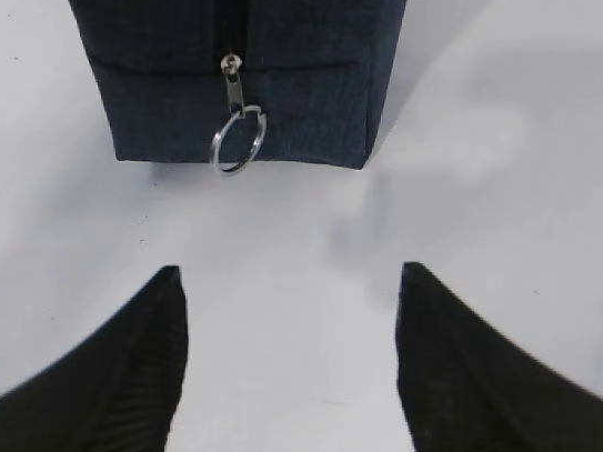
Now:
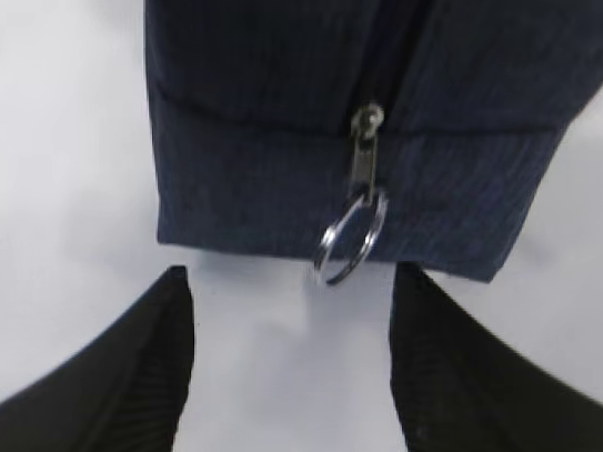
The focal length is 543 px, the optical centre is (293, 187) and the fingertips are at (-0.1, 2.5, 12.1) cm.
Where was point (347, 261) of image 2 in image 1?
[238, 156]
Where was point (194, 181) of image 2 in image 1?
[132, 115]
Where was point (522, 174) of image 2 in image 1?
[346, 92]
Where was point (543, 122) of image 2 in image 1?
[346, 59]
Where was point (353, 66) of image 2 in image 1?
[213, 32]
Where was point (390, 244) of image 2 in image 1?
[280, 147]
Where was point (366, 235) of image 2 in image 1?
[254, 140]
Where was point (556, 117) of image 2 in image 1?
[353, 55]
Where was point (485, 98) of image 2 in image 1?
[301, 46]
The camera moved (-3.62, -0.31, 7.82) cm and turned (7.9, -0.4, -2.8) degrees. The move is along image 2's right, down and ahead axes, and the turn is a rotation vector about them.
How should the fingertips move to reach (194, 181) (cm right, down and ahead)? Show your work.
Match in image 1: (132, 115)
Lens distortion: small
With the camera's turn undone = (132, 115) rotated by (-7.9, 0.4, 2.8) degrees = (139, 183)
Parallax in x = 139 − 194 = -55 px
Pixels from centre = 139 − 293 = -154 px
Depth = (focal length × move right − pixels from centre × move ahead) / parallax = (543 × (-3.62) − (-154) × 7.82) / (-55) = (-1965.66 − (-1204.28)) / (-55) = -761.38 / (-55) = 13.8 cm
Right of the camera = (x − centre x) × depth / focal length = (194 − 293) × 13.8 / 543 = -2.5 cm
Down from the camera = (y − centre y) × depth / focal length = (181 − 187) × 13.8 / 543 = -0.2 cm
From the fingertips = (right, down, depth) − fingertips = (-2.5, -0.2, 13.8) − (-0.1, 2.5, 12.1) = (-2.4, -2.7, 1.7) cm
If I closed now, would that point be between the fingertips? no
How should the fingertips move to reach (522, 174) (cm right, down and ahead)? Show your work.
Match in image 1: (346, 92)
Lens distortion: small
With the camera's turn undone = (346, 92) rotated by (-7.9, 0.4, 2.8) degrees = (352, 170)
Parallax in x = 352 − 522 = -170 px
Pixels from centre = 352 − 293 = 59 px
Depth = (focal length × move right − pixels from centre × move ahead) / parallax = (543 × (-3.62) − 59 × 7.82) / (-170) = (-1965.66 − 461.38) / (-170) = -2427.04 / (-170) = 14.3 cm
Right of the camera = (x − centre x) × depth / focal length = (522 − 293) × 14.3 / 543 = 6.0 cm
Down from the camera = (y − centre y) × depth / focal length = (174 − 187) × 14.3 / 543 = -0.3 cm
From the fingertips = (right, down, depth) − fingertips = (6.0, -0.3, 14.3) − (-0.1, 2.5, 12.1) = (6.1, -2.8, 2.2) cm
If I closed now, would that point be between the fingertips? no
